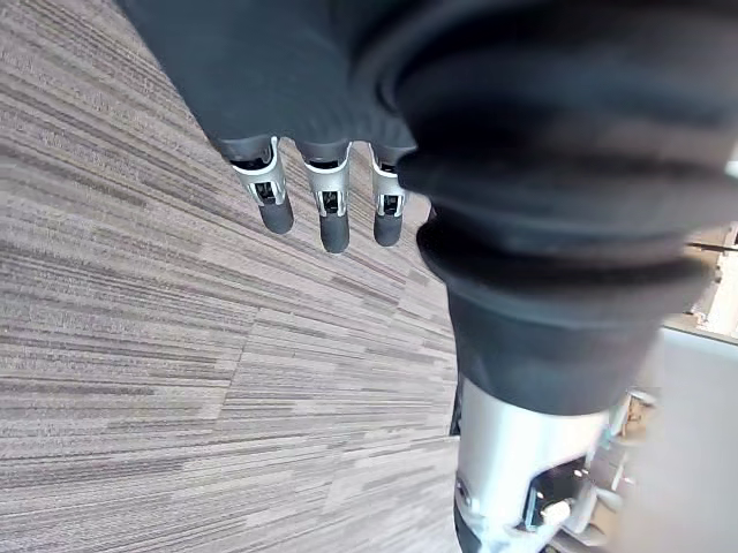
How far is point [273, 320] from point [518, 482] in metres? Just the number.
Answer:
0.634
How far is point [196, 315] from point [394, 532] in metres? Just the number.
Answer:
1.251
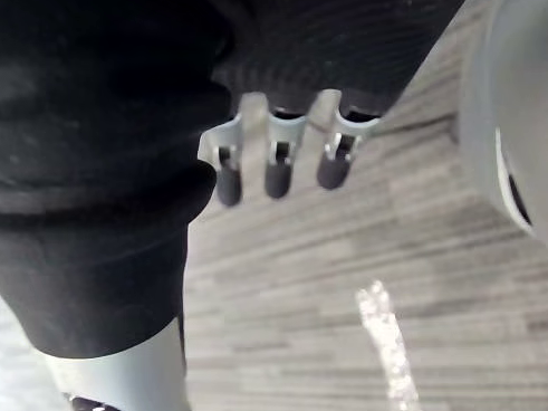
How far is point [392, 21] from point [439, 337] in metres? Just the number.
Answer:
0.595
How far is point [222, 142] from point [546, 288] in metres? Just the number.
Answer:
0.544
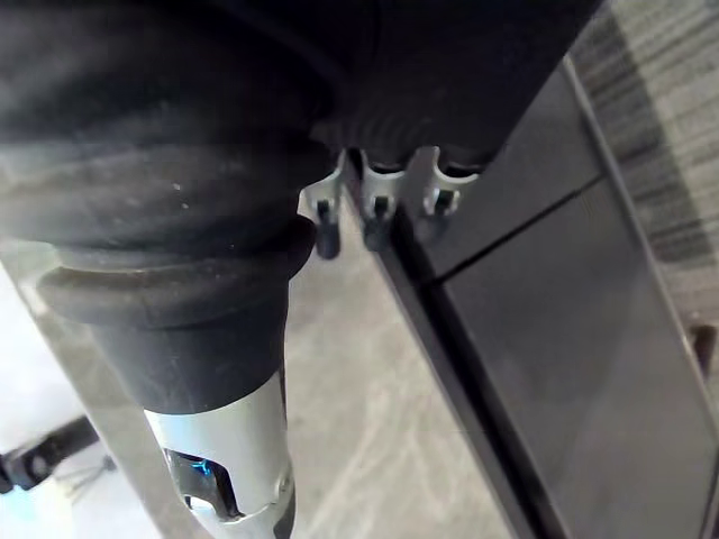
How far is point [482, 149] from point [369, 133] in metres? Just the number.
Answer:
0.031
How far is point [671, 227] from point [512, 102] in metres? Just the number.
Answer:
0.664
